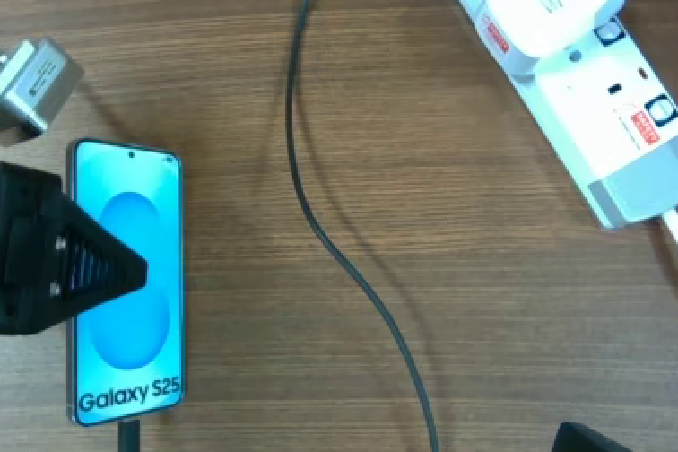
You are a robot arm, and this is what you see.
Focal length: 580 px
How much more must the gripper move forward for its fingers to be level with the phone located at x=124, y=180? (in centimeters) Roughly 22.4 centimeters.
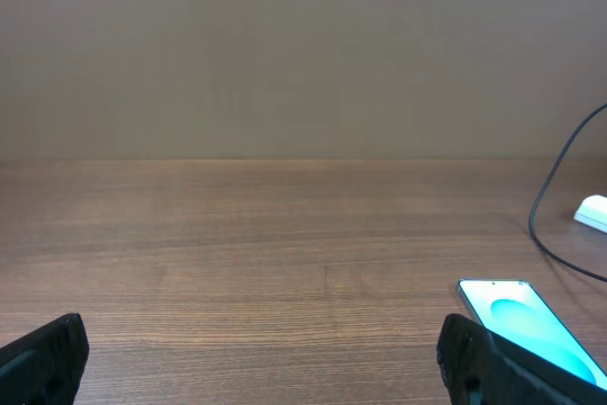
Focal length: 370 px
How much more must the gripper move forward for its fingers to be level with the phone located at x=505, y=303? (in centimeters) Roughly 18.7 centimeters.
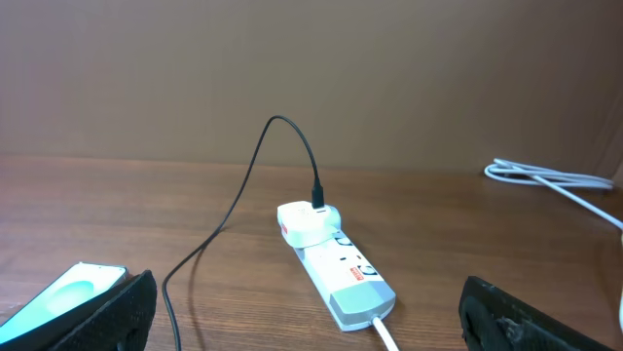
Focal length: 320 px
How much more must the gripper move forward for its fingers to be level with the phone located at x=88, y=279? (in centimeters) Roughly 18.8 centimeters.
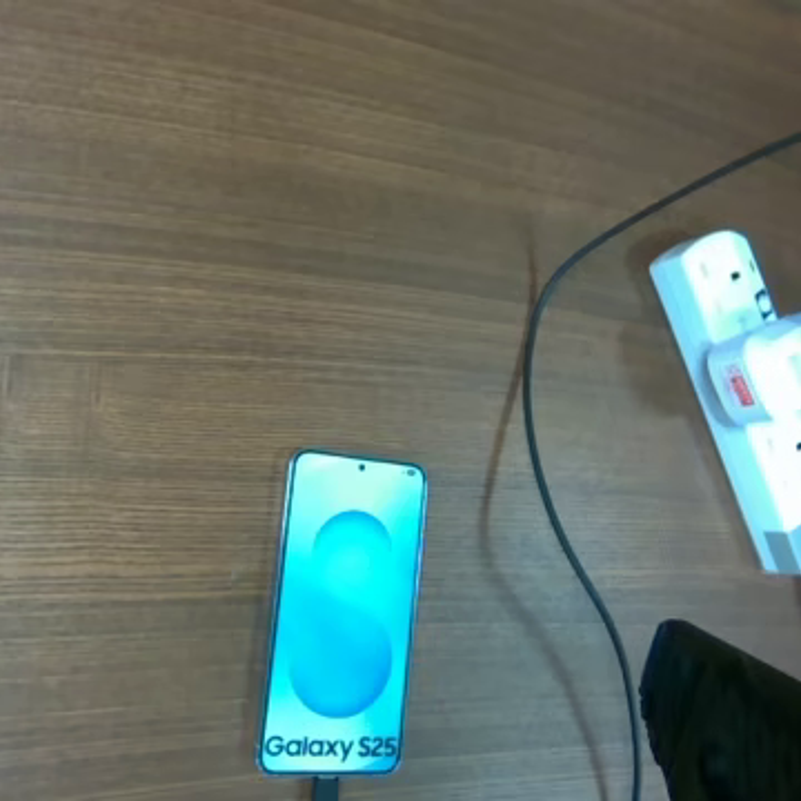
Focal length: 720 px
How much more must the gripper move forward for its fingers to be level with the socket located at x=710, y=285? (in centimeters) Roughly 32.9 centimeters.
